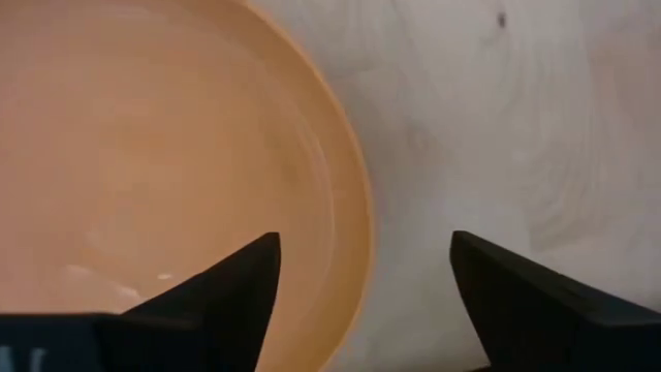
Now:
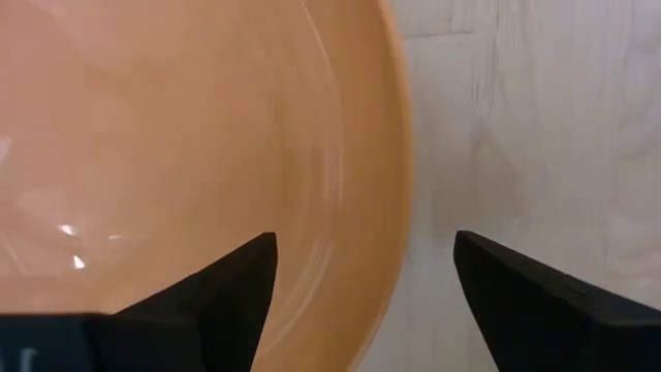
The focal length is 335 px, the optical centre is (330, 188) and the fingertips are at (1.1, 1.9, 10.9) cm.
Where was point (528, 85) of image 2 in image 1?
[430, 89]
